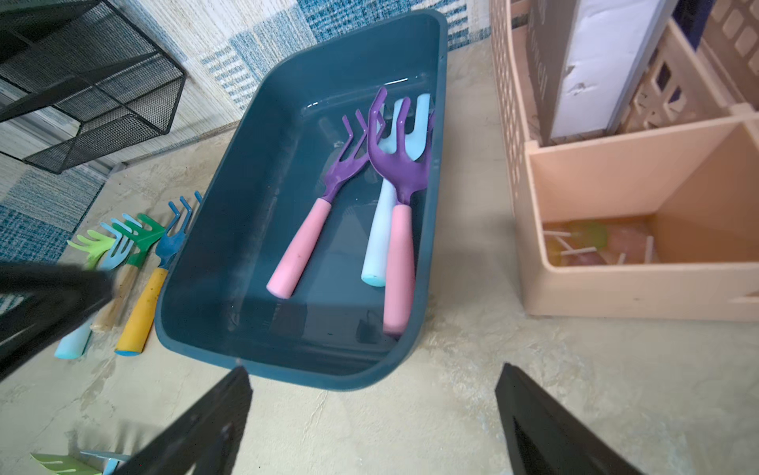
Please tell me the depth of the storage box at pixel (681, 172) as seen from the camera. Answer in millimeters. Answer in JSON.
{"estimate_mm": 143}
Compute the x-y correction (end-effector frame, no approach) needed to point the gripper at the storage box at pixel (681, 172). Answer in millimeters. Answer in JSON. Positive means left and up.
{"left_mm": -164, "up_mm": 52}
